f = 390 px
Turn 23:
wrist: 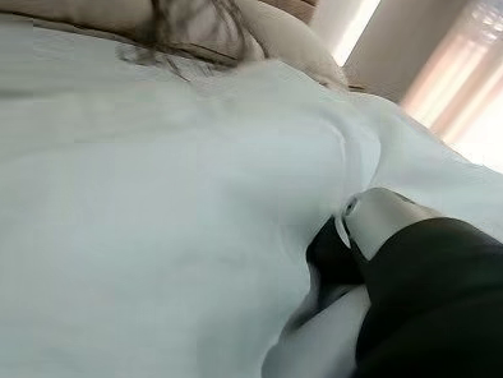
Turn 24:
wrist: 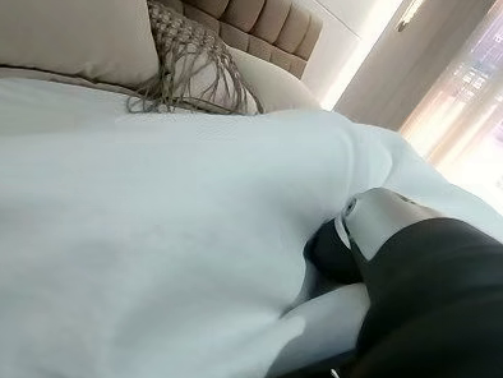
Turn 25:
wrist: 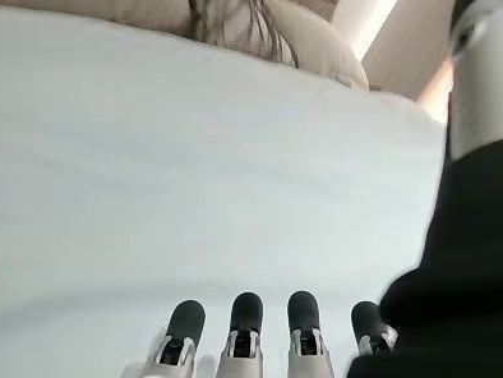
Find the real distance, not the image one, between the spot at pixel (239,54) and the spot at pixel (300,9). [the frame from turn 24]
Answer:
1.7 feet
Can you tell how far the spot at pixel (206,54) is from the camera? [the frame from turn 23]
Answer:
3.3 feet
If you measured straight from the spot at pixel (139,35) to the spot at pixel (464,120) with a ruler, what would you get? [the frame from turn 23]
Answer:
7.0 feet
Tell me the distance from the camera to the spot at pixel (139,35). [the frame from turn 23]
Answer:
3.0 feet
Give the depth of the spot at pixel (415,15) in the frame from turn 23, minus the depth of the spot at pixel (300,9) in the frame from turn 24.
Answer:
1.6 feet
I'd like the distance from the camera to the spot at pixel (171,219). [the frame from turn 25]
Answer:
1.1 feet
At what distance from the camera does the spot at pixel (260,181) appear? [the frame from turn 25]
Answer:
1.4 feet
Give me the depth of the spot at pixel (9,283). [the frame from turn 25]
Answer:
0.8 feet
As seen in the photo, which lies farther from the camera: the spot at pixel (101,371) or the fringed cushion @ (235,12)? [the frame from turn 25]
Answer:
the fringed cushion @ (235,12)
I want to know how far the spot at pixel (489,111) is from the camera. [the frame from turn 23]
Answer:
7.5 feet
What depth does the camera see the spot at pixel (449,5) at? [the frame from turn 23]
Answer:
7.3 feet
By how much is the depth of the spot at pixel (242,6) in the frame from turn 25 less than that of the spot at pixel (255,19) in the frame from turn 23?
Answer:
0.6 feet
